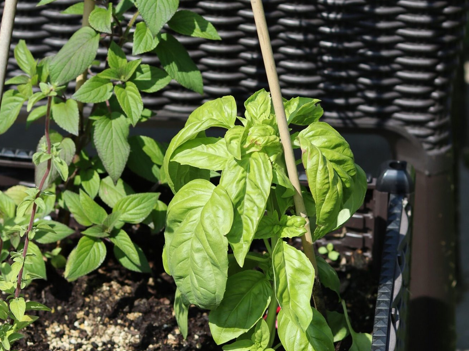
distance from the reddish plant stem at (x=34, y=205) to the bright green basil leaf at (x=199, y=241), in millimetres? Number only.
167
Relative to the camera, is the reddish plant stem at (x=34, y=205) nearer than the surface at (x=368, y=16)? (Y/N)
Y
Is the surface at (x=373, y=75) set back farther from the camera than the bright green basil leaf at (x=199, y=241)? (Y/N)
Y
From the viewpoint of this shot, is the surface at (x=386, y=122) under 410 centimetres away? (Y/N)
Y
